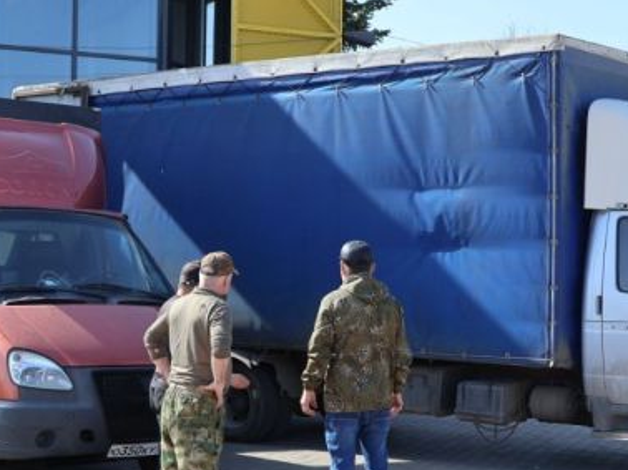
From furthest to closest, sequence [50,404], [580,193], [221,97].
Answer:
[221,97]
[580,193]
[50,404]

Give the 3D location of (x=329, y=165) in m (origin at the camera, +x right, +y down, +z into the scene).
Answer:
(0.14, -0.63, 12.23)

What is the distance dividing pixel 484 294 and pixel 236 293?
2885mm

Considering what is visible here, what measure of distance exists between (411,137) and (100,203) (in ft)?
8.90

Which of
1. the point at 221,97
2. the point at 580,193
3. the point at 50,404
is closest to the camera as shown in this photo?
the point at 50,404

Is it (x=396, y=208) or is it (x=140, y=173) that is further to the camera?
(x=140, y=173)

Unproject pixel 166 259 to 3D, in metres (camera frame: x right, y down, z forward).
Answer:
(-1.46, 0.25, 13.40)

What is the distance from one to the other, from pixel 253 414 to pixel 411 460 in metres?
1.79

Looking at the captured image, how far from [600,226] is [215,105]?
4234mm

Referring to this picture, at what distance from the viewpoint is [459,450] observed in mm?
12704

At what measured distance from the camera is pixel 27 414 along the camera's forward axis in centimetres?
877

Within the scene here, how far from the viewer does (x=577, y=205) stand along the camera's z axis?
1092 cm

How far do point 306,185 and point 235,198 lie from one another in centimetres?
91

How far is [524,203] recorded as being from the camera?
1087 cm

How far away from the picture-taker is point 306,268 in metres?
12.4

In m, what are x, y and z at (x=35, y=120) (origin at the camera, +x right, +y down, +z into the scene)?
(-2.29, -0.94, 11.17)

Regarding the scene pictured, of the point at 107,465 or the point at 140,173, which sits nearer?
the point at 107,465

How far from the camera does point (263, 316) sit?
41.8ft

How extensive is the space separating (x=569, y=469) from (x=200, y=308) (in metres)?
5.19

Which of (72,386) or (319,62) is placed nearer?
(72,386)

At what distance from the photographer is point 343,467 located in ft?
25.8

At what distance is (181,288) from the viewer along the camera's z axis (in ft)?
27.9

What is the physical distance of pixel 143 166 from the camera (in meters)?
13.8
